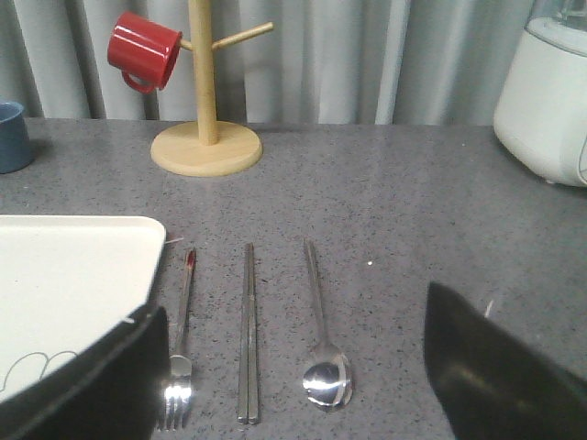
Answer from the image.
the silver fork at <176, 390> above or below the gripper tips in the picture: below
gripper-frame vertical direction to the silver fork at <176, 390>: down
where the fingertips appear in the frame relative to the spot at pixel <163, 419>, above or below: above
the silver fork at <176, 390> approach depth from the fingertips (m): 0.156
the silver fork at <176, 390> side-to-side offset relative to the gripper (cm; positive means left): +8.4
